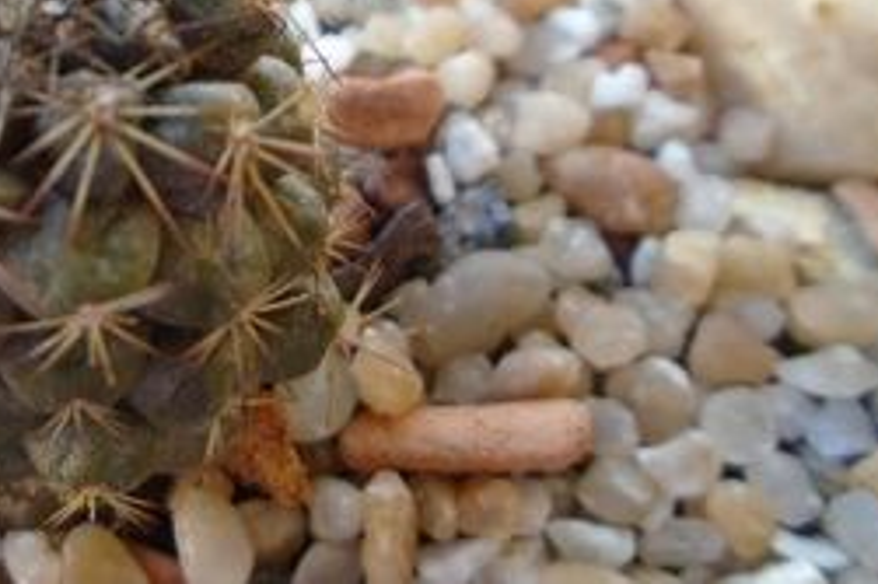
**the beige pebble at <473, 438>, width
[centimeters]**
0.5 cm

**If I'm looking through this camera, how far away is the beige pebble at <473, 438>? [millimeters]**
193 mm

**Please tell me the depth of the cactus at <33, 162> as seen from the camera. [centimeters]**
16.2 cm

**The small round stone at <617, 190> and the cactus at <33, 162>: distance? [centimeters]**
6.5 cm

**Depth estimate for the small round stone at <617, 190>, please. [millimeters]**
212 mm

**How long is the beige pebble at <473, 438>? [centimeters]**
1.7 cm

